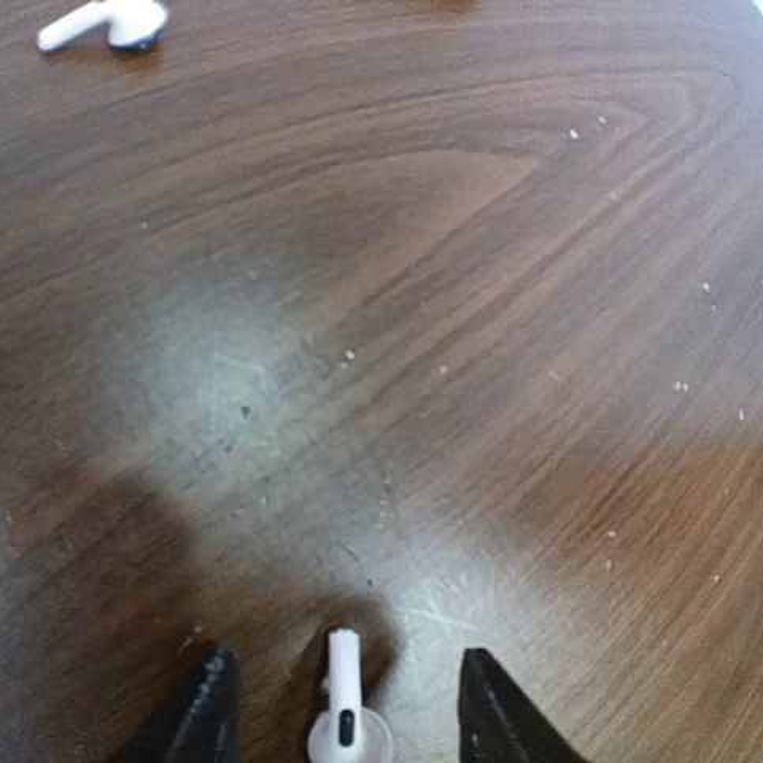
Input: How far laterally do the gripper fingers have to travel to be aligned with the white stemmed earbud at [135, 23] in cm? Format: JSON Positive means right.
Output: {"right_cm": -5.3}
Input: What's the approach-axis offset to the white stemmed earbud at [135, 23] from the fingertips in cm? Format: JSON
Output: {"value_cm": 6.9}
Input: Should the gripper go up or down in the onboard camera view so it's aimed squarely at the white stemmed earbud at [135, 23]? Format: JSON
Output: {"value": "up"}
